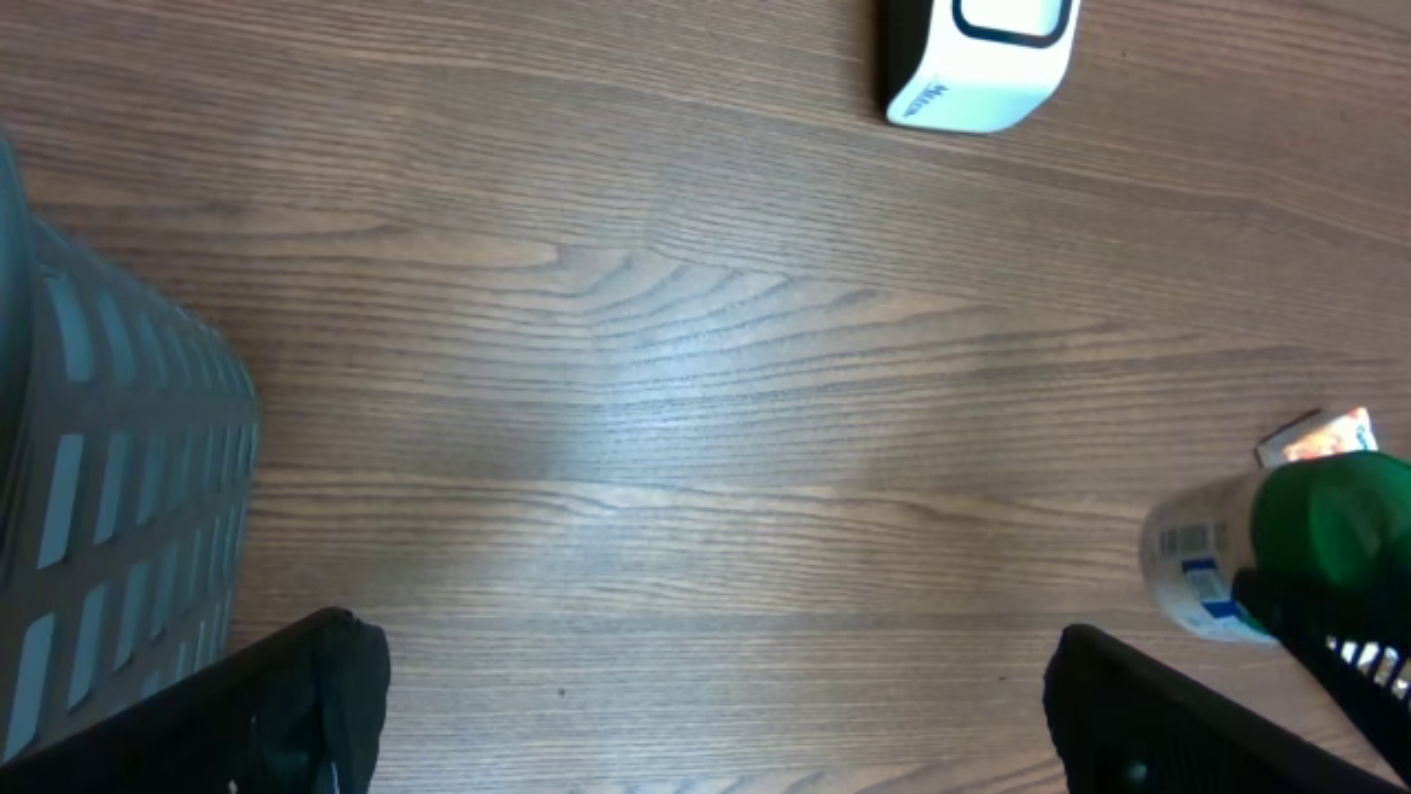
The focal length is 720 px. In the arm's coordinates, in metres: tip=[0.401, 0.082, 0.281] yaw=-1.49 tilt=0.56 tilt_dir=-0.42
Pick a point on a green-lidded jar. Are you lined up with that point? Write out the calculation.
Green-lidded jar: at (1306, 519)
Going straight down, the gripper lands at: (545, 476)
Error right in the image ≈ 0.245 m
Error up in the image ≈ -0.003 m
Image right, in the arm's axes = (cos(yaw), sin(yaw)) = (cos(-1.49), sin(-1.49)) = (0.081, -0.997)
Image up, in the arm's axes = (-sin(yaw), cos(yaw)) = (0.997, 0.081)
Move = error right × image right + error up × image up = 0.245 × (0.081, -0.997) + (-0.003) × (0.997, 0.081) = (0.017, -0.245) m
New position = tip + move = (0.401, 0.082) + (0.017, -0.245) = (0.418, -0.163) m
Length of the move = √(0.017² + (-0.245)²) = 0.246 m
Lined up (within 0.02 m)? 0.246 ≥ 0.02, so no
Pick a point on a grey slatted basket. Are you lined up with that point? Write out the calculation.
Grey slatted basket: at (128, 406)
Going straight down, the gripper lands at: (545, 476)
Error right in the image ≈ -0.113 m
Error up in the image ≈ 0.032 m
Image right, in the arm's axes = (cos(yaw), sin(yaw)) = (cos(-1.49), sin(-1.49)) = (0.081, -0.997)
Image up, in the arm's axes = (-sin(yaw), cos(yaw)) = (0.997, 0.081)
Move = error right × image right + error up × image up = -0.113 × (0.081, -0.997) + 0.032 × (0.997, 0.081) = (0.023, 0.115) m
New position = tip + move = (0.401, 0.082) + (0.023, 0.115) = (0.424, 0.197) m
Length of the move = √(0.023² + 0.115²) = 0.117 m
Lined up (within 0.02 m)? 0.117 ≥ 0.02, so no
